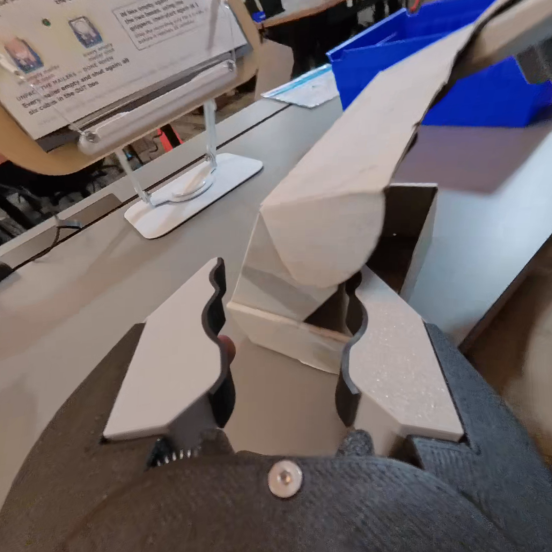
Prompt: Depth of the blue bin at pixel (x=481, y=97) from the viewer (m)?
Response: 0.331 m

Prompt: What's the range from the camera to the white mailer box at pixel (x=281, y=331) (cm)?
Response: 17.8 cm

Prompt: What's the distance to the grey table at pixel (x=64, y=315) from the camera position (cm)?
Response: 35.6 cm

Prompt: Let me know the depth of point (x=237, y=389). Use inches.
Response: 8.2 in

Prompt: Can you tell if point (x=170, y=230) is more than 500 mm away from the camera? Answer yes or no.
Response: no

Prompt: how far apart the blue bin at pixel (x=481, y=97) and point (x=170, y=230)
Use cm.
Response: 43.2 cm

